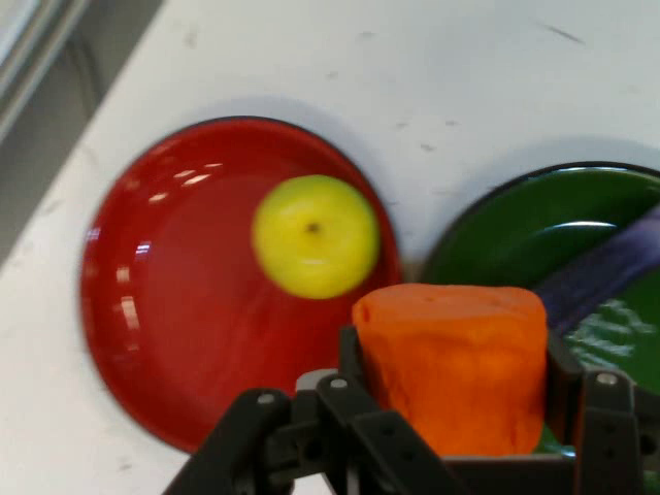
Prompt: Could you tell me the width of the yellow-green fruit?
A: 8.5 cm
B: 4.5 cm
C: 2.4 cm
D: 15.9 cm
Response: A

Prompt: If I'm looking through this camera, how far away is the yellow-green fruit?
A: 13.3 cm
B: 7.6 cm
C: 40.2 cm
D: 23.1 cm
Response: C

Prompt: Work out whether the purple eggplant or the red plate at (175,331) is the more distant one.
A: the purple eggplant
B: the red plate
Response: B

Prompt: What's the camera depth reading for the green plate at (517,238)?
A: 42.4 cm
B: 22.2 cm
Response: A

